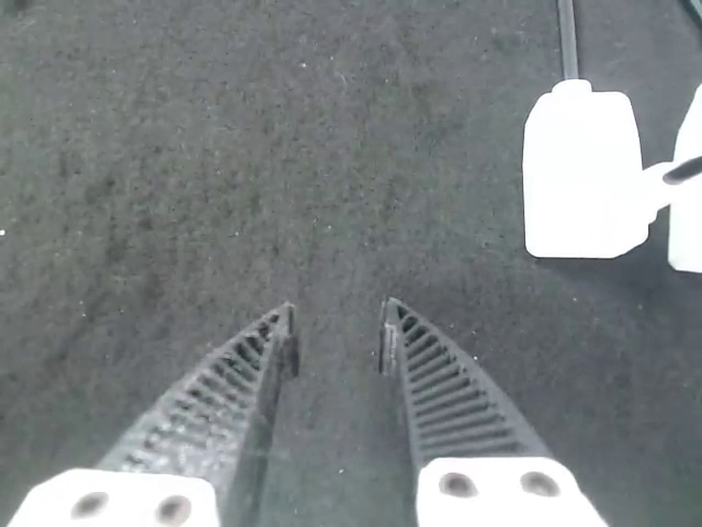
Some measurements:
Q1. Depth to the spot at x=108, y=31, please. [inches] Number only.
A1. 7.7

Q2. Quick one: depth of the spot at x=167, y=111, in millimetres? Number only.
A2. 184

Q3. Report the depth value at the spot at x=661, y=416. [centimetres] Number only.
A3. 14.1

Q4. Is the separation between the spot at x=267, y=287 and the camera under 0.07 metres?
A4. no

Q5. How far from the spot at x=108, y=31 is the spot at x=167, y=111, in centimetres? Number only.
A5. 4.6

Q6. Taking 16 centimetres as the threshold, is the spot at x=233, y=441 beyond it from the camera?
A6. no

